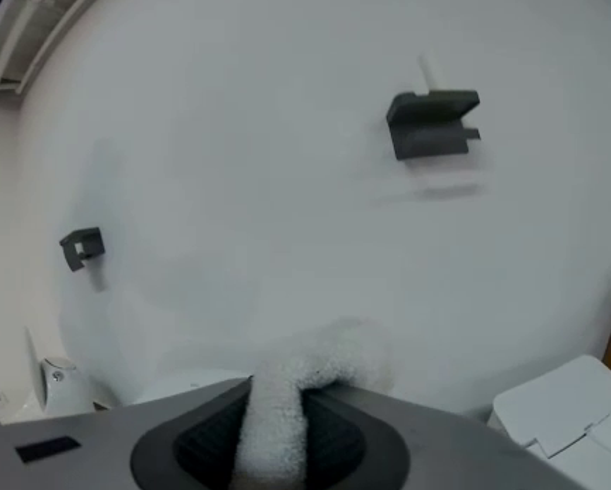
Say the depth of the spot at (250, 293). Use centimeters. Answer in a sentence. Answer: The spot at (250, 293) appears at a camera distance of 56.1 centimeters.
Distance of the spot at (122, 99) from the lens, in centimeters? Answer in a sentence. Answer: From the viewpoint of this photo, the spot at (122, 99) is 54.0 centimeters away.
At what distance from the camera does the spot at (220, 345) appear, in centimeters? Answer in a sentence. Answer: The spot at (220, 345) sits 59.9 centimeters from the camera.
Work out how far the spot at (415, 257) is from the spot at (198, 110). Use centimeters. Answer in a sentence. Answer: The direct distance between the spot at (415, 257) and the spot at (198, 110) works out to 69.8 centimeters.
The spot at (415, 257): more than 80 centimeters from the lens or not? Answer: no
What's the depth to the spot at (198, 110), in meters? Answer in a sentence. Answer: Relative to the camera, the spot at (198, 110) sits at a depth of 0.515 meters.
